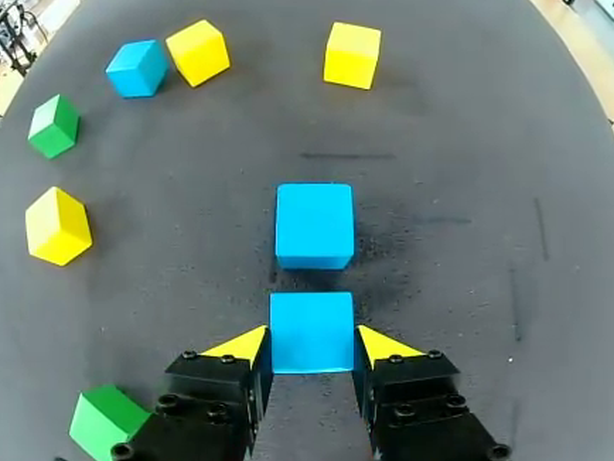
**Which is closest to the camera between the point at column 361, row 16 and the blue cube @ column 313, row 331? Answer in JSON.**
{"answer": "blue cube @ column 313, row 331"}

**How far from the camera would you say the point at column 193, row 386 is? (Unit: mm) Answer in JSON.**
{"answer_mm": 65}

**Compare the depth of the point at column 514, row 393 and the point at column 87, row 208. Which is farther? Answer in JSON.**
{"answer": "point at column 87, row 208"}

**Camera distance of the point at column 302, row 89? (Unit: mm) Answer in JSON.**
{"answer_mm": 173}

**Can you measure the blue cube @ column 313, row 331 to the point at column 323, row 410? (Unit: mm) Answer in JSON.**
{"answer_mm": 50}

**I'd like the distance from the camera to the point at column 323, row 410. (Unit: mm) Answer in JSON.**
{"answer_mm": 120}

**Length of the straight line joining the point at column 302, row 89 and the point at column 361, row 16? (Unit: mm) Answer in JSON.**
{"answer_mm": 107}

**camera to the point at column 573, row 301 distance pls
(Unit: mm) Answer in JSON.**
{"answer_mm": 131}

